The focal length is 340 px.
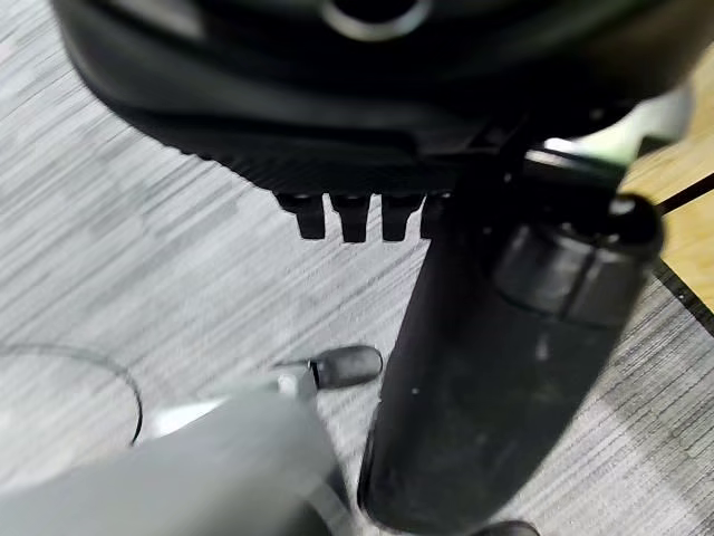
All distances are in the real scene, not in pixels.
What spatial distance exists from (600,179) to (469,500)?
0.211ft

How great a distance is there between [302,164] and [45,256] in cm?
90.1

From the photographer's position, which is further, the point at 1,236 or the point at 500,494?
the point at 1,236

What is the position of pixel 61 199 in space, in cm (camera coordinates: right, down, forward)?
(-66.4, -17.2, 71.9)

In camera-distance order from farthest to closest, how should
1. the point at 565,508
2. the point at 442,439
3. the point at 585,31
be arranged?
1. the point at 565,508
2. the point at 442,439
3. the point at 585,31

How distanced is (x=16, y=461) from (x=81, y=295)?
12.33 inches

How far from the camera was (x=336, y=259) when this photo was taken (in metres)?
0.64

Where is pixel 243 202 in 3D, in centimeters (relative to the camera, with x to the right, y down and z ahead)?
(-26.0, -15.5, 67.9)

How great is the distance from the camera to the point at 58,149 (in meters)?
0.75

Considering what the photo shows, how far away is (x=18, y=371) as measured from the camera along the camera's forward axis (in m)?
0.63

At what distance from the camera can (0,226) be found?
716 millimetres

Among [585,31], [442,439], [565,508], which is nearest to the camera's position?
[585,31]

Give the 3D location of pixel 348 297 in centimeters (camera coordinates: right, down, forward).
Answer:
(-4.5, 3.2, 61.8)

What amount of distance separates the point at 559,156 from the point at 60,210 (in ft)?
3.16

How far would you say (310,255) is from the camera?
0.64m

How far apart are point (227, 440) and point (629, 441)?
2.166 ft

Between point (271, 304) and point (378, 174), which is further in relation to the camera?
point (271, 304)

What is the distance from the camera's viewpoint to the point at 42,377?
62.3 cm

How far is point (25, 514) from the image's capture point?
146 millimetres

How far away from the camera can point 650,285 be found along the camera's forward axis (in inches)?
24.09

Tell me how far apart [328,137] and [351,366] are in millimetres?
562

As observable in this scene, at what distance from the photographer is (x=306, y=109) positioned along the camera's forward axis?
0.05 m
